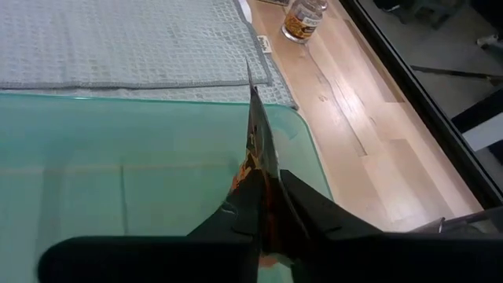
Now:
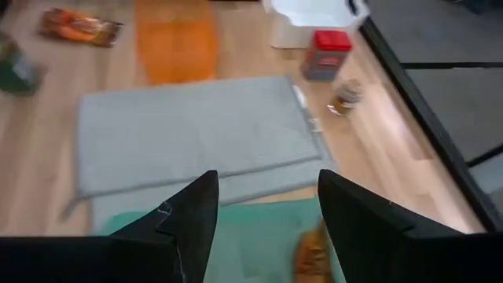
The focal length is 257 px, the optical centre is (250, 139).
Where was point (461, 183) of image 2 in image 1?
[439, 131]
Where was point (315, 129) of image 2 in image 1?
[263, 48]
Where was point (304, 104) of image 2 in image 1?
[249, 18]
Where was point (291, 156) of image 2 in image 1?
[225, 74]
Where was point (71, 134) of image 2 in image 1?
out of view
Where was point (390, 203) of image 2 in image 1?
on the gripper
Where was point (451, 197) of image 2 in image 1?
[429, 147]
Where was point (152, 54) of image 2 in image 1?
out of view
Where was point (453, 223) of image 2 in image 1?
[436, 177]
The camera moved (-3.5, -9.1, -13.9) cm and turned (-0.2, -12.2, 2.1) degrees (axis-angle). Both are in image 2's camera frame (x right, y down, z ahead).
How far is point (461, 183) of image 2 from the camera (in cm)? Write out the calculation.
Same point in image 1: (439, 131)
Lens distortion: small
Without the rotation = (439, 131) rotated by (0.2, 12.2, -2.1) degrees = (540, 119)
Disparity in x = 540 − 461 = 79 px
Pixels from centre = 540 − 250 = 290 px
Depth = (focal length × move right − pixels from centre × move ahead) / disparity = (257 × (-3.5) − 290 × (-13.9)) / 79 = (-899.5 − (-4031)) / 79 = 3131.5 / 79 = 39.6 cm
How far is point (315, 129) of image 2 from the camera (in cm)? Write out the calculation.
Same point in image 1: (263, 48)
Lens distortion: small
Without the rotation = (263, 48) rotated by (0.2, 12.2, -2.1) degrees = (316, 43)
Disparity in y = 43 − 129 = -86 px
Pixels from centre = 43 − 139 = -96 px
Depth = (focal length × move down − pixels from centre × move ahead) / disparity = (257 × (-9.1) − (-96) × (-13.9)) / (-86) = (-2338.7 − 1334.4) / (-86) = -3673.1 / (-86) = 42.7 cm
